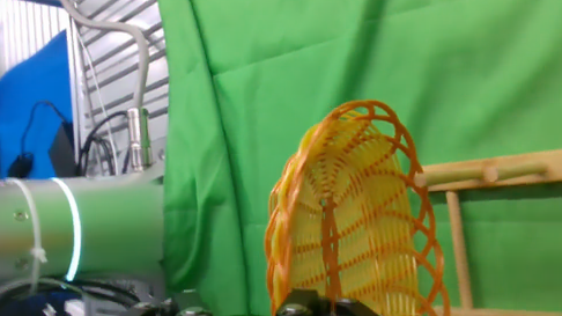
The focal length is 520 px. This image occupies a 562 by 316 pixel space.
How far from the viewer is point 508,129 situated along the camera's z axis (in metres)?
0.411

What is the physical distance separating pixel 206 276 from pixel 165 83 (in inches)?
10.46

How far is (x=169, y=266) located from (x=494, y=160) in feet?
1.287

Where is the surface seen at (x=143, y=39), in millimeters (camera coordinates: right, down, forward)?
(-194, -167, 729)

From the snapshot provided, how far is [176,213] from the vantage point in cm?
61.5

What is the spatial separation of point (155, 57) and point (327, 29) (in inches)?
11.93

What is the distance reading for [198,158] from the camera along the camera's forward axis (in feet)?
2.030

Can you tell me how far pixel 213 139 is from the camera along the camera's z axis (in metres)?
0.615

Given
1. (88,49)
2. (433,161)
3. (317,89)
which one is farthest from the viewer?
(88,49)

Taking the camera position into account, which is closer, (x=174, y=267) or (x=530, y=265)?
(x=530, y=265)

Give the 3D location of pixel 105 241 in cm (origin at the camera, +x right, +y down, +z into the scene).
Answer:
(-19.2, 9.1, 56.6)

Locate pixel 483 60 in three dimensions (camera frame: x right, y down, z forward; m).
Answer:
(0.160, -0.077, 0.423)

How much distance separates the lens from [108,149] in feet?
2.672

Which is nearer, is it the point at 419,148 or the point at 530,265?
the point at 530,265

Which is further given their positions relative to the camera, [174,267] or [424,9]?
[174,267]

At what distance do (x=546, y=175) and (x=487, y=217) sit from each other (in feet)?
0.192

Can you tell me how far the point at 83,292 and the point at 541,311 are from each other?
1.503 feet

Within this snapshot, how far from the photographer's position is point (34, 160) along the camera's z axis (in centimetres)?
116.5

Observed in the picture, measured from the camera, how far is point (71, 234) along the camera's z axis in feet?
1.765

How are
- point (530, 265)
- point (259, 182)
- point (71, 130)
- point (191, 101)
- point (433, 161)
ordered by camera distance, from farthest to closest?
point (71, 130) → point (191, 101) → point (259, 182) → point (433, 161) → point (530, 265)

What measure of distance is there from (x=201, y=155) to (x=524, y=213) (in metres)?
0.351

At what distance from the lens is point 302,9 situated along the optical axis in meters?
0.547

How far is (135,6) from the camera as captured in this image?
0.764 m
